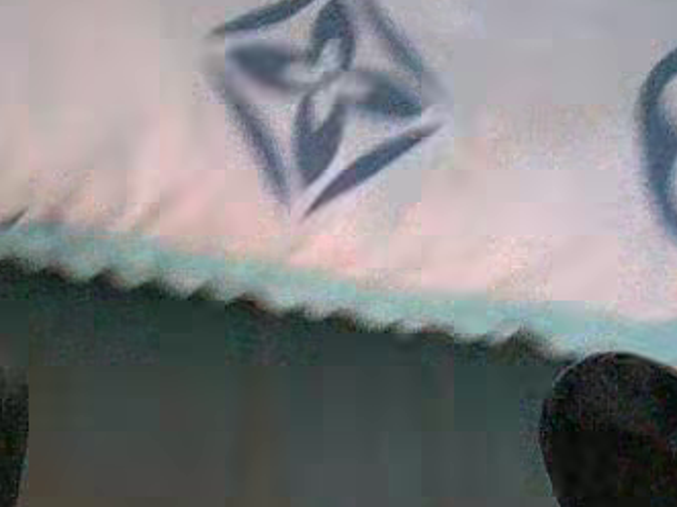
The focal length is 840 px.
Question: what is distance of point (379, 193) to the camera
[a] 207 millimetres
[b] 47 millimetres
[c] 99 millimetres
Answer: a

Question: What's the camera's distance to point (211, 311)?
[a] 76 millimetres
[b] 463 millimetres
[c] 253 millimetres
[d] 139 millimetres
Answer: c

Question: Work out how far point (129, 491) is from the camera's viewpoint.
[a] 136 millimetres
[b] 399 millimetres
[c] 683 millimetres
[d] 233 millimetres
Answer: d

